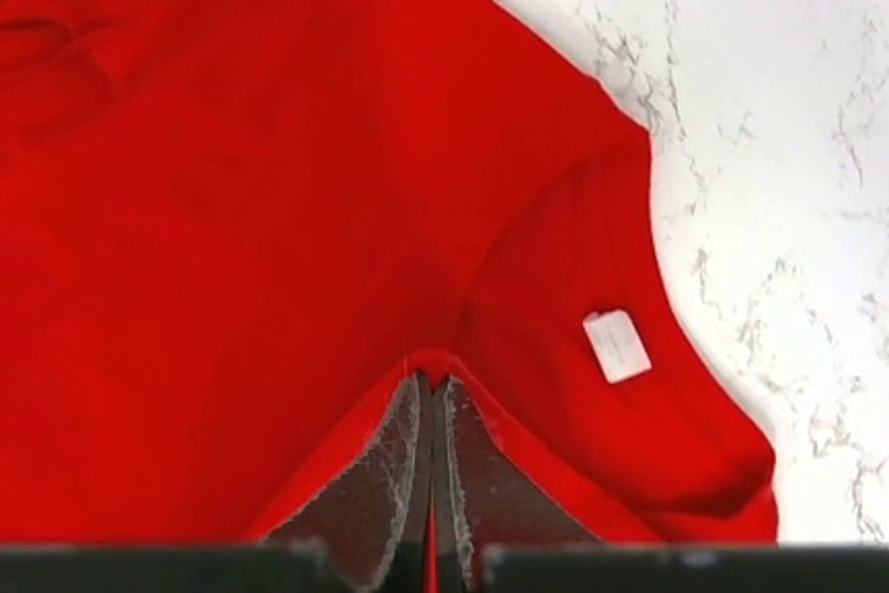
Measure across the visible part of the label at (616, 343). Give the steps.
Real span ≈ 2.7 cm
Endpoints: (603, 313), (631, 377)
Span in the image = √((631 - 603)² + (377 - 313)²) = 70 px
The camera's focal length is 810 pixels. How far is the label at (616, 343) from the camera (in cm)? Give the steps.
Distance from the camera = focal length × real span / span in the image = 810 × 2.7 / 70 = 31.2 cm
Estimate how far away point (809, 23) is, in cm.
30.1
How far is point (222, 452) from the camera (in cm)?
31.4
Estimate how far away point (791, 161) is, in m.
0.308
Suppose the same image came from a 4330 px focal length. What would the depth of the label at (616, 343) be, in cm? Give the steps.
Distance from the camera = focal length × real span / span in the image = 4330 × 2.7 / 70 = 167.0 cm
